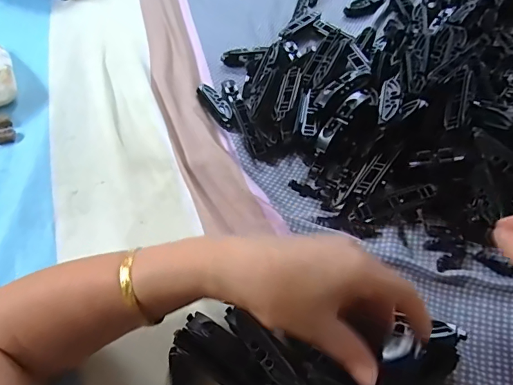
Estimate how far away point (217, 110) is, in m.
0.52
